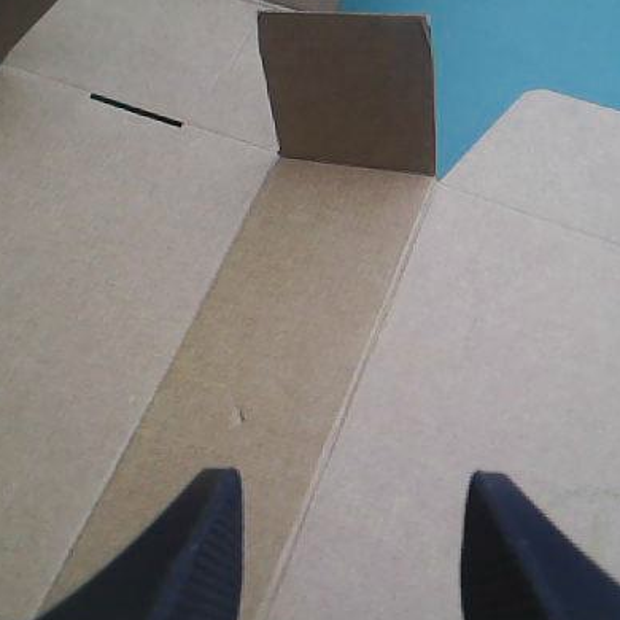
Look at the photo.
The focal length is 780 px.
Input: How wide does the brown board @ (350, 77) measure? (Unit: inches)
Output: 3.7 in
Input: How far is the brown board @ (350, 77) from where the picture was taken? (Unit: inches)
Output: 16.7 in
